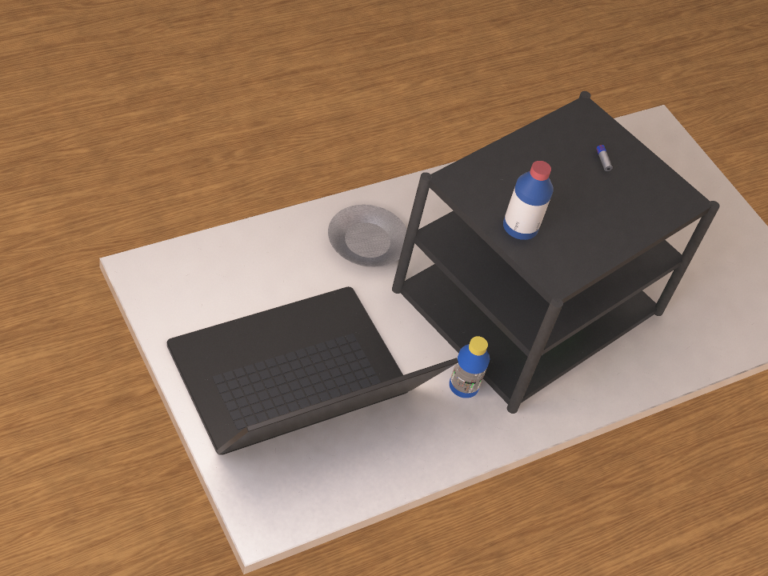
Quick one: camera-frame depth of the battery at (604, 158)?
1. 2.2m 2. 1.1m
1.
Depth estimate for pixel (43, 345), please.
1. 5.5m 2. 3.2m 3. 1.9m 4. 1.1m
2.
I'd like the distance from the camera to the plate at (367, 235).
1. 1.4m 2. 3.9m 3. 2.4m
3.
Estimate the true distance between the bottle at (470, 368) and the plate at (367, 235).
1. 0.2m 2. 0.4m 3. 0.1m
2.
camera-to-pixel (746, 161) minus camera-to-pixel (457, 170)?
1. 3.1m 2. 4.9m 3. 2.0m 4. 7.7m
3.
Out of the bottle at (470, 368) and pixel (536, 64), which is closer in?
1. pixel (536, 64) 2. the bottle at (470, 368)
2.
